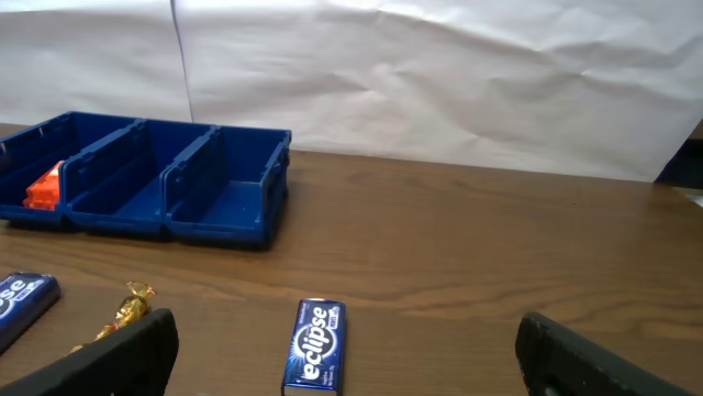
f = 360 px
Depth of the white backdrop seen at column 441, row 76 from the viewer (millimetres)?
544 millimetres
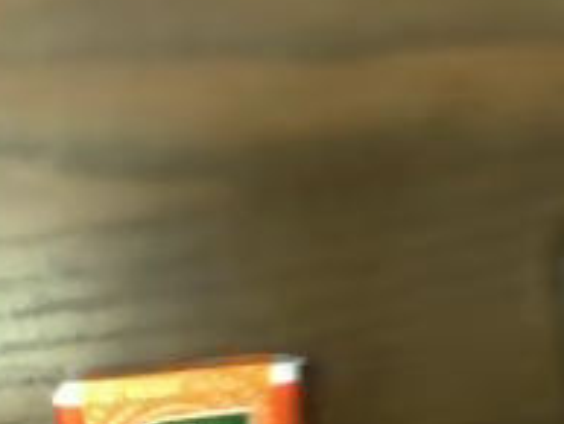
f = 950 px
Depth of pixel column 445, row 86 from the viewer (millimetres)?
170 millimetres
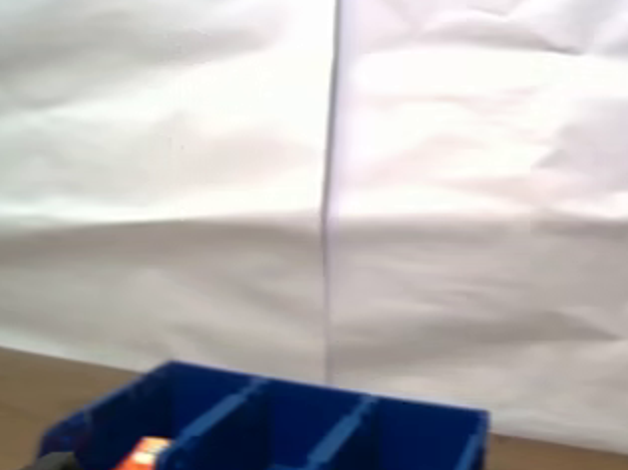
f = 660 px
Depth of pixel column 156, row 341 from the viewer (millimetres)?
789 millimetres
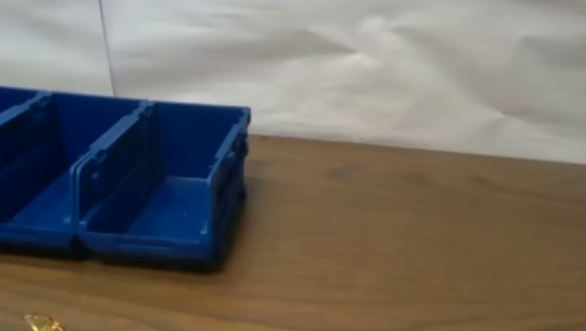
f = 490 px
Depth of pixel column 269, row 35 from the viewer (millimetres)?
573 millimetres
